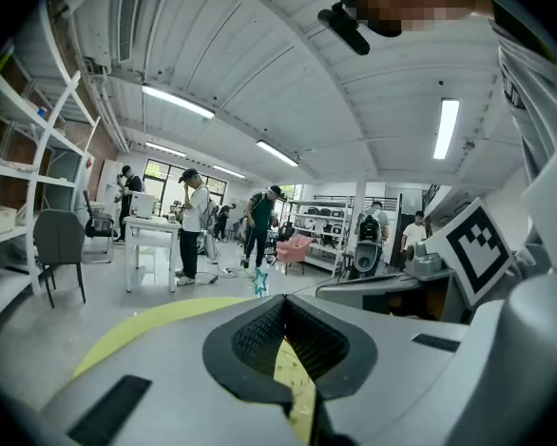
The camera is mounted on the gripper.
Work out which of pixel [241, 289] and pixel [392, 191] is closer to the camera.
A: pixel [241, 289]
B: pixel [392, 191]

A

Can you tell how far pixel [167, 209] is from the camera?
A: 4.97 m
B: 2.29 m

A

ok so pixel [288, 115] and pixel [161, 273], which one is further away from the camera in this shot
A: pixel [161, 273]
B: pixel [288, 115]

B

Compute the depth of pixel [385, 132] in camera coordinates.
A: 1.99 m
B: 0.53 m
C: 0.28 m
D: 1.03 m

A

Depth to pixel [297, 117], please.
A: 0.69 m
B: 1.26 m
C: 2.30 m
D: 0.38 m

C

